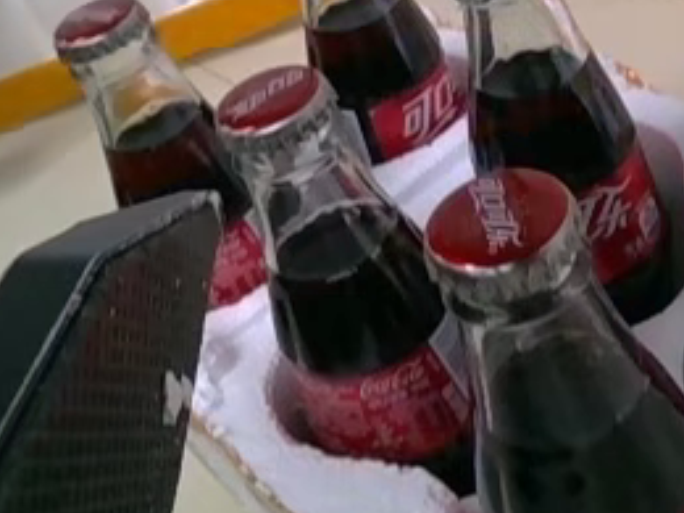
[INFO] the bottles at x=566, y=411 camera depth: 17 cm
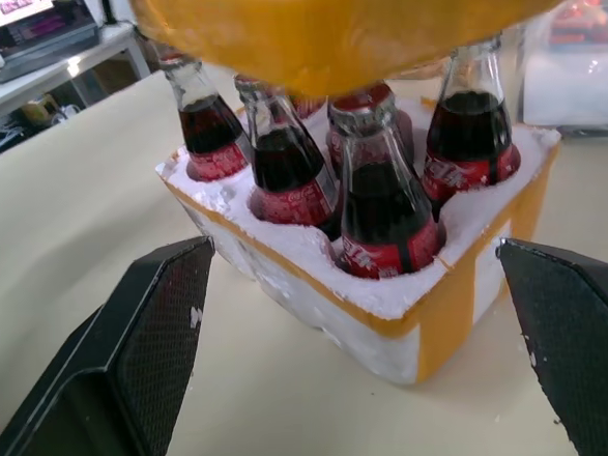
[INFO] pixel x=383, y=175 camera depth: 18 cm
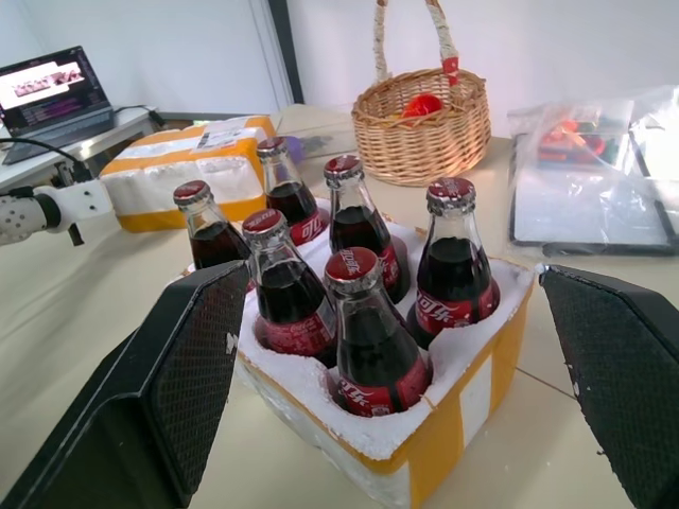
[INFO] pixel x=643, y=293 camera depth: 7 cm
